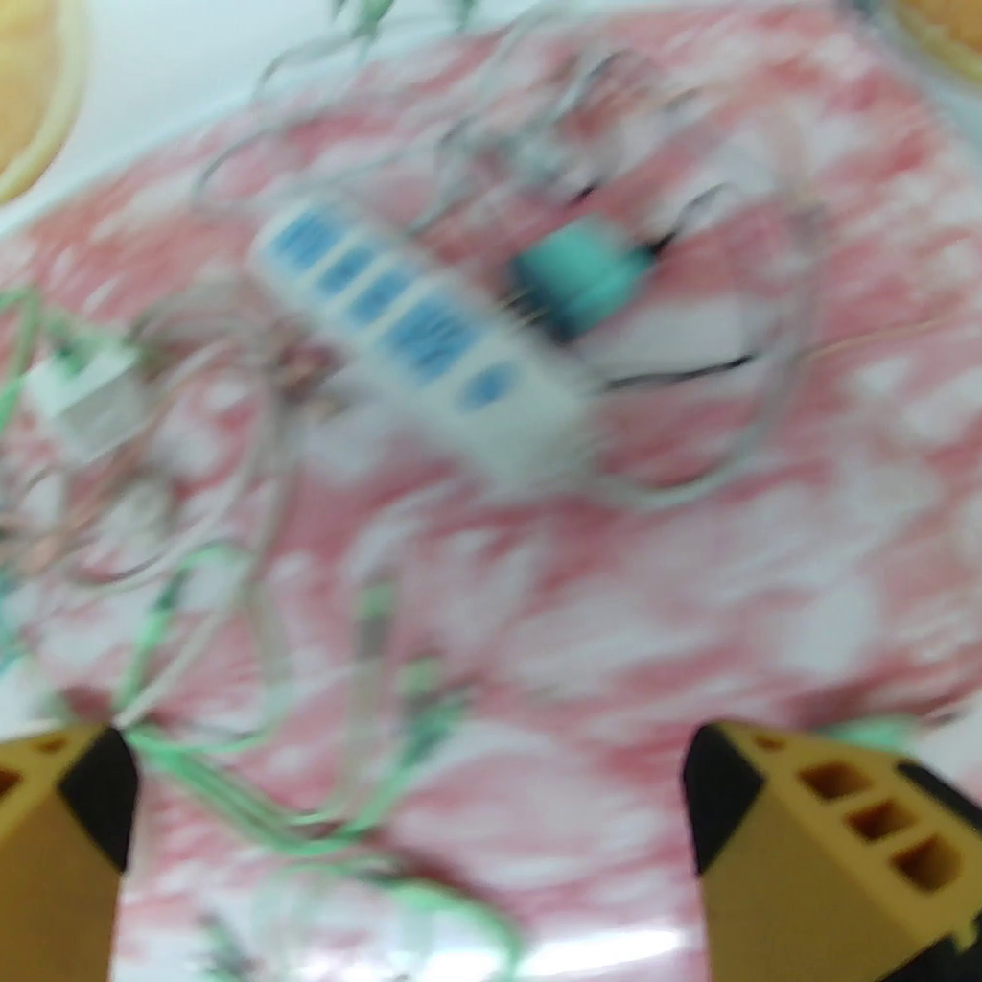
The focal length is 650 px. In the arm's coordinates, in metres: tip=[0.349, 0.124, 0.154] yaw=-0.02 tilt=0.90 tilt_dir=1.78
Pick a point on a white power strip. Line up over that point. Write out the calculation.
White power strip: pixel (463, 366)
Where the gripper would land: (528, 739)
Gap right in the picture ≈ -0.013 m
Gap up in the picture ≈ 0.142 m
Picture right, in the arm's axes = (cos(yaw), sin(yaw)) = (cos(-0.02), sin(-0.02)) = (1.000, -0.020)
Picture up, in the arm's axes = (-sin(yaw), cos(yaw)) = (0.020, 1.000)
Move = gap right × picture right + gap up × picture up = -0.013 × (1.000, -0.020) + 0.142 × (0.020, 1.000) = (-0.010, 0.142) m
New position = tip + move = (0.349, 0.124) + (-0.010, 0.142) = (0.339, 0.266) m
Distance to move = √((-0.010)² + 0.142²) = 0.142 m
Lined up to begin with (within 0.02 m)? 0.142 ≥ 0.02, so no
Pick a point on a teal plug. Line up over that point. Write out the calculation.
Teal plug: pixel (578, 274)
Where the gripper would land: (528, 739)
Gap right in the picture ≈ 0.037 m
Gap up in the picture ≈ 0.180 m
Picture right, in the arm's axes = (cos(yaw), sin(yaw)) = (cos(-0.02), sin(-0.02)) = (1.000, -0.020)
Picture up, in the arm's axes = (-sin(yaw), cos(yaw)) = (0.020, 1.000)
Move = gap right × picture right + gap up × picture up = 0.037 × (1.000, -0.020) + 0.180 × (0.020, 1.000) = (0.041, 0.179) m
New position = tip + move = (0.349, 0.124) + (0.041, 0.179) = (0.390, 0.303) m
Distance to move = √(0.041² + 0.179²) = 0.184 m
Lined up to begin with (within 0.02 m)? 0.184 ≥ 0.02, so no
